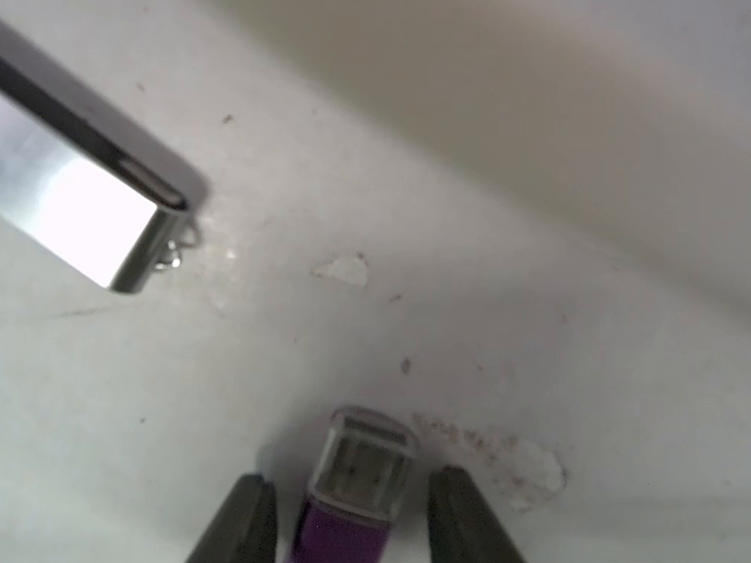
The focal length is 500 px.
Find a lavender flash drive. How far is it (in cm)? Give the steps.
Position in the image: (364, 467)
Endpoints: (299, 520), (382, 550)
Size in the image = √((382 - 299)² + (550 - 520)²) = 88 px
Actual size ≈ 1.7 cm
Depth = focal length · actual size / size in the image = 500 · 1.7 / 88 = 9.7 cm
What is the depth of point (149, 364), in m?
0.094
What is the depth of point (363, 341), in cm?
9.1
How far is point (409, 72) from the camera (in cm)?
7.8
